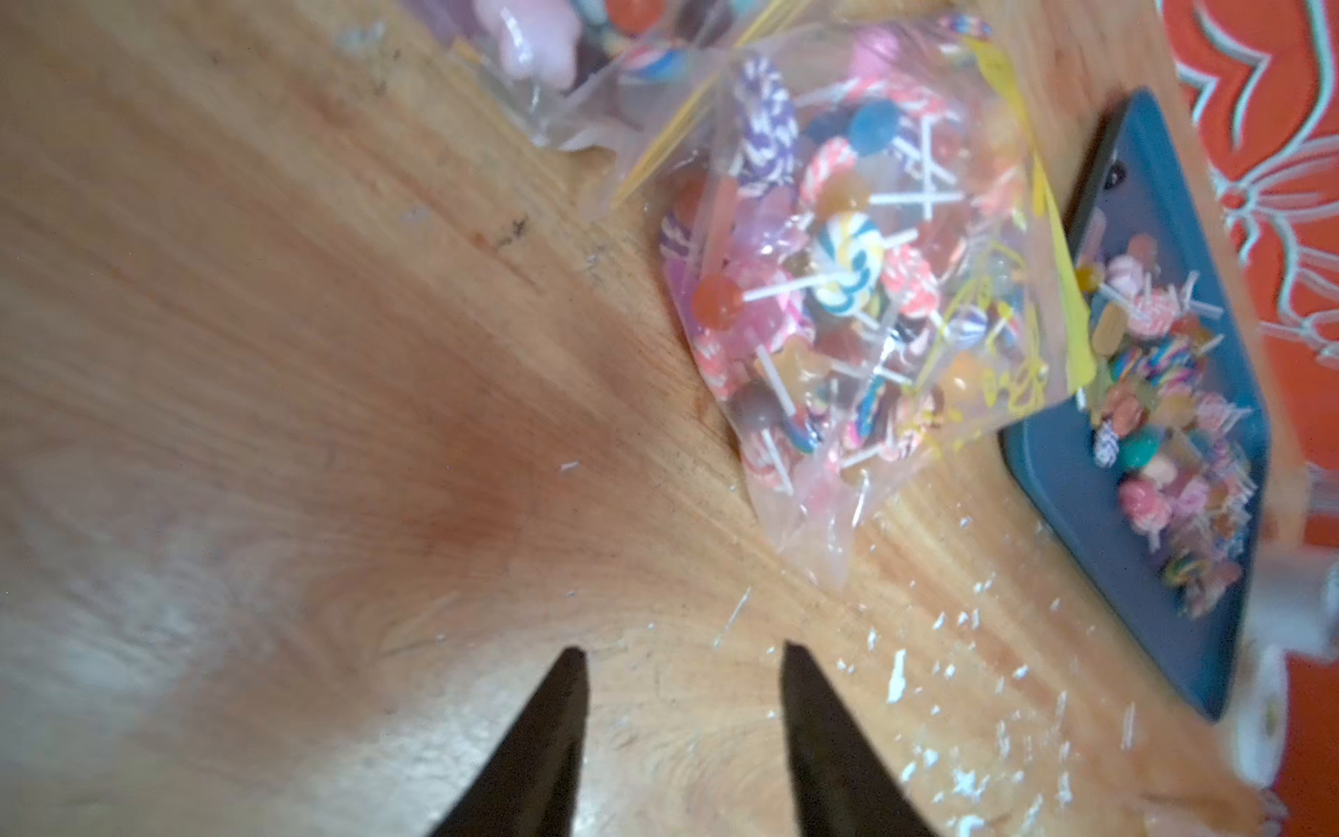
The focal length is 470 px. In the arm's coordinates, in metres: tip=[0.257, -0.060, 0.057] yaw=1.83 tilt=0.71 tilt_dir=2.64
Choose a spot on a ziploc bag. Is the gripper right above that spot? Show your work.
Ziploc bag: pixel (881, 306)
Spot straight below the gripper: (598, 598)
Error right in the image: about 0.067 m
Error up in the image: about 0.077 m
Image right, in the arm's axes = (cos(yaw), sin(yaw)) = (cos(1.83), sin(1.83)) = (-0.256, 0.967)
Image up, in the arm's axes = (-sin(yaw), cos(yaw)) = (-0.967, -0.256)
Move = error right * image right + error up * image up = 0.067 * (-0.256, 0.967) + 0.077 * (-0.967, -0.256) = (-0.092, 0.045) m
Target = tip + move = (0.257, -0.060) + (-0.092, 0.045) = (0.165, -0.015) m
Length of the move = sqrt((-0.092)^2 + 0.045^2) = 0.102 m
Lined up (within 0.02 m)? 0.102 >= 0.02, so no
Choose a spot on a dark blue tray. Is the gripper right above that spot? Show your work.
Dark blue tray: pixel (1048, 443)
Spot straight below the gripper: (598, 598)
Error right in the image: about 0.249 m
Error up in the image: about 0.034 m
Image right, in the arm's axes = (cos(yaw), sin(yaw)) = (cos(1.83), sin(1.83)) = (-0.256, 0.967)
Image up, in the arm's axes = (-sin(yaw), cos(yaw)) = (-0.967, -0.256)
Move = error right * image right + error up * image up = 0.249 * (-0.256, 0.967) + 0.034 * (-0.967, -0.256) = (-0.097, 0.232) m
Target = tip + move = (0.257, -0.060) + (-0.097, 0.232) = (0.160, 0.172) m
Length of the move = sqrt((-0.097)^2 + 0.232^2) = 0.251 m
Lined up (within 0.02 m)? 0.251 >= 0.02, so no
